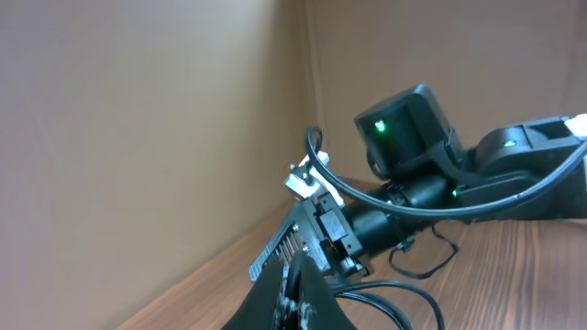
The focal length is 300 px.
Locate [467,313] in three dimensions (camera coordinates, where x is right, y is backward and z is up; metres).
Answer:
(0.314, -0.532, -0.267)

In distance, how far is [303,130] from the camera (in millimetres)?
1030

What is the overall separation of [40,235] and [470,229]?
90.9 cm

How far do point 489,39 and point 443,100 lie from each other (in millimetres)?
169

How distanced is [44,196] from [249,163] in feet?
1.528

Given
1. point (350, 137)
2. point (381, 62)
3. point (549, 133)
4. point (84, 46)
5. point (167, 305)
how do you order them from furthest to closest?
1. point (350, 137)
2. point (381, 62)
3. point (167, 305)
4. point (84, 46)
5. point (549, 133)

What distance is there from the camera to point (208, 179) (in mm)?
757

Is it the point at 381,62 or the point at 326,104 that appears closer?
the point at 381,62

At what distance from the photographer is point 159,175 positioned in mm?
656

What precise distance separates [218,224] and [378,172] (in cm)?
61.0

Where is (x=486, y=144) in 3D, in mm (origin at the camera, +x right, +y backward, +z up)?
(164, -251, 18)

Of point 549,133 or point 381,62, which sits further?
point 381,62

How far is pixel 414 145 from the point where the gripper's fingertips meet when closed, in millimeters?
196

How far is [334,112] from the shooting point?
40.39 inches

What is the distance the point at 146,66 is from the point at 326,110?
0.603 m

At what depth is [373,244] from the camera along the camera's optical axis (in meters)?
0.266

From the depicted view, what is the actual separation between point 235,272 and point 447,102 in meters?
0.698

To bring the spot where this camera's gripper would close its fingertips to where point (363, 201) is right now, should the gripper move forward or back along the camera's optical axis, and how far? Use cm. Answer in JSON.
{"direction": "forward", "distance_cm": 15.7}

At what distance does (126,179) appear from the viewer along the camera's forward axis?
1.975 ft

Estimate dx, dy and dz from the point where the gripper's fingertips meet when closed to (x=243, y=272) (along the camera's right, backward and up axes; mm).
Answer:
(-121, -619, -224)

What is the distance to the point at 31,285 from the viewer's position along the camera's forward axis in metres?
0.507

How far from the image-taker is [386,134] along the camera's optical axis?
0.255 m

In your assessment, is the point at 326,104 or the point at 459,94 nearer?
the point at 459,94

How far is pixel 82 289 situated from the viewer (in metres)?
0.565

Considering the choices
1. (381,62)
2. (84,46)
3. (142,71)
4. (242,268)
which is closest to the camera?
(84,46)

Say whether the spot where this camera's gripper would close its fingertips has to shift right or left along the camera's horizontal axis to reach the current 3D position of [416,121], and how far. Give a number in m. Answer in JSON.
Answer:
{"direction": "right", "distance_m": 0.103}

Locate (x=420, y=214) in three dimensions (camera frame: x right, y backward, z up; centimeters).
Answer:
(9.7, -22.7, -3.7)
